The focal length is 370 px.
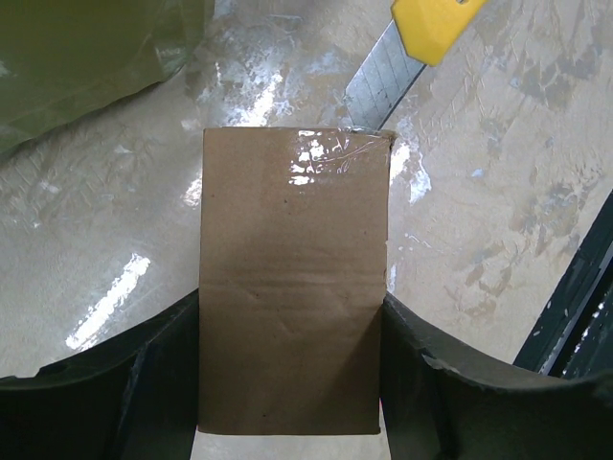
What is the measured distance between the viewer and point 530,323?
0.927ft

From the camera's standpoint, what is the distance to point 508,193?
0.28 m

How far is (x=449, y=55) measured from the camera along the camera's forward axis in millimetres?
263

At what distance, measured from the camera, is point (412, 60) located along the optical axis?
0.369ft

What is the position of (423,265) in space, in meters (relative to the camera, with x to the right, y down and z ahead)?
(0.077, 0.023, 0.260)

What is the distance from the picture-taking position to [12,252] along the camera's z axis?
20.0 cm

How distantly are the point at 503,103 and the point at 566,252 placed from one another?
4.97 inches

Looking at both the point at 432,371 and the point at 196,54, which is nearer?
the point at 432,371

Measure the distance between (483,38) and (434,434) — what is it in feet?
0.94

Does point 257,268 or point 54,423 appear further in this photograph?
point 257,268

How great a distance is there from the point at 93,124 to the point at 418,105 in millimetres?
204

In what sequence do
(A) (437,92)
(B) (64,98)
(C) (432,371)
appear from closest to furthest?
(C) (432,371), (B) (64,98), (A) (437,92)

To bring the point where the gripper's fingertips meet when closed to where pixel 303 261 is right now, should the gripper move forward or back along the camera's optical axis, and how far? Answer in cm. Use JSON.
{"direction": "back", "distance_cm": 2.4}

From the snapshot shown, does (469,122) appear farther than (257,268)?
Yes

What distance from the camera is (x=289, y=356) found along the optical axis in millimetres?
122

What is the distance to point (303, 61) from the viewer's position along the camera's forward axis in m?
0.24

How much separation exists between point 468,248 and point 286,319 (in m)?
0.19

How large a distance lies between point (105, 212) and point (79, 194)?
0.02 metres

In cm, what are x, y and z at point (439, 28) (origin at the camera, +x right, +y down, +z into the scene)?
(3.6, -5.9, 10.6)

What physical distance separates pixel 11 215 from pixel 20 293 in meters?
0.04

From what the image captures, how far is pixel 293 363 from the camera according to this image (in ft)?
0.40

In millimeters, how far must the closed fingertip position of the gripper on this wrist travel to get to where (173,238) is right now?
105

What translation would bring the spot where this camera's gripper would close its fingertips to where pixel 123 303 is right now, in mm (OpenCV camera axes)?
(-101, 16, 66)

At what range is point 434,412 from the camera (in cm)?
7.4

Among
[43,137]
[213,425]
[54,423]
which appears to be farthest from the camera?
[43,137]

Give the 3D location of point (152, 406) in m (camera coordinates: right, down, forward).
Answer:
(-0.038, 0.041, 0.087)

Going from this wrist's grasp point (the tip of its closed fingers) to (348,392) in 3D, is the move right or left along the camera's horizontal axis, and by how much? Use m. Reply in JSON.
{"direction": "right", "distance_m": 0.020}
